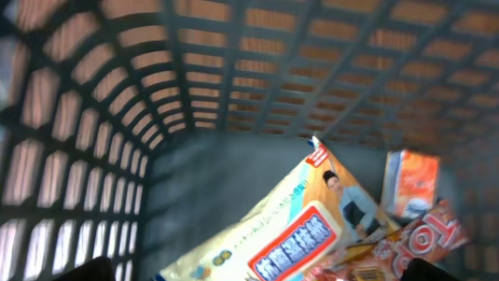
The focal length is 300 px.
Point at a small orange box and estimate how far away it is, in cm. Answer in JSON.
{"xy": [412, 182], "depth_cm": 33.6}
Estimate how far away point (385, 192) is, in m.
0.340
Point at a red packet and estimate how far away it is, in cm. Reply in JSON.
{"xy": [394, 266], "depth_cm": 30.7}
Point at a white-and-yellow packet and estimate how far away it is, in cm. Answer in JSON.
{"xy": [272, 252], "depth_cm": 28.1}
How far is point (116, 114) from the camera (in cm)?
21.2
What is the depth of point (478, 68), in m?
0.196
